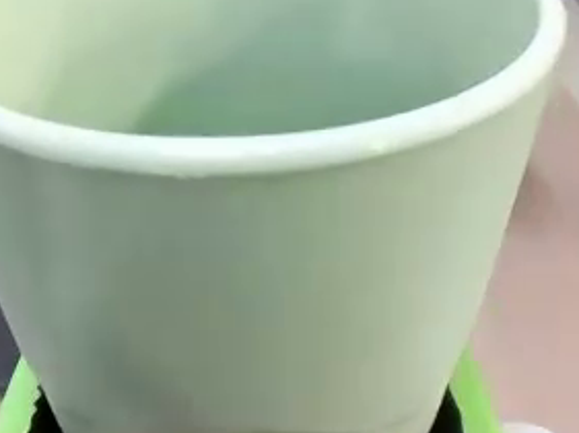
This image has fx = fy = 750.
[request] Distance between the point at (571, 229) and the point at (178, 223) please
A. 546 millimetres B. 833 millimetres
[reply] A.
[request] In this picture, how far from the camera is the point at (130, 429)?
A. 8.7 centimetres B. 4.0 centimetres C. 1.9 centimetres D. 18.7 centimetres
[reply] A.
